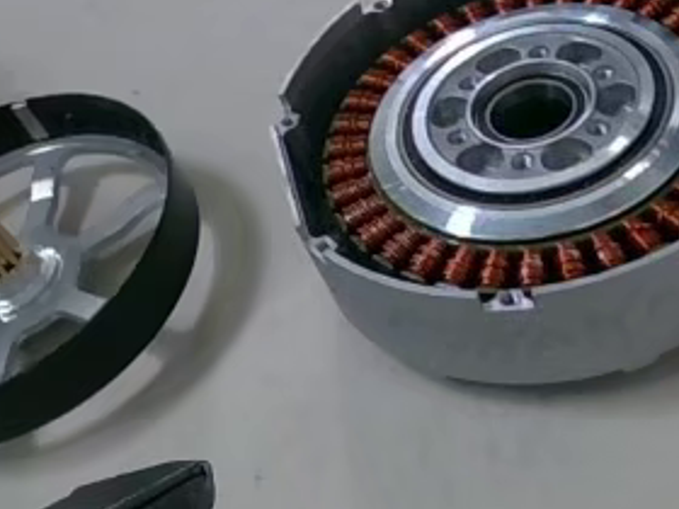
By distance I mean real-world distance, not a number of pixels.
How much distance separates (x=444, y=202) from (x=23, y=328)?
9.5 centimetres

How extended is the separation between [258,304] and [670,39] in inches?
3.62

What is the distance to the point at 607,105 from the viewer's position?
164 millimetres

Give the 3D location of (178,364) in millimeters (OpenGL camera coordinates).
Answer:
(-32, -22, -191)

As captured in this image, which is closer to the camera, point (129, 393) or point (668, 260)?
point (668, 260)

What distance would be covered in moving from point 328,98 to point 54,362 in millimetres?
71

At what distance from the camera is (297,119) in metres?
0.18

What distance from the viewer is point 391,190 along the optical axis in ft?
0.54

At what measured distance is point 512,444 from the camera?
0.516ft

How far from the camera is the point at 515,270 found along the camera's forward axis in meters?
0.15

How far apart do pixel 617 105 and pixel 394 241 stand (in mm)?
44

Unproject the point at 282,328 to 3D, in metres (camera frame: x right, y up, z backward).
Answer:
(-0.011, -0.015, -0.190)

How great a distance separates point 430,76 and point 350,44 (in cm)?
2.0

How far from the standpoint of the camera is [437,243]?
157 millimetres

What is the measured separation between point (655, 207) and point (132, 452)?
0.340 ft

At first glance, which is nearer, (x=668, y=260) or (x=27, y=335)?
(x=668, y=260)

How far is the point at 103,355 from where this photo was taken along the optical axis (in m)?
0.18

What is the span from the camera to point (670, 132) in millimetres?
155

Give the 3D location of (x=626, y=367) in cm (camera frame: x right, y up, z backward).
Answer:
(4.6, -1.8, -14.9)

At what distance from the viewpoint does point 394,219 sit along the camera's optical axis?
0.537 ft
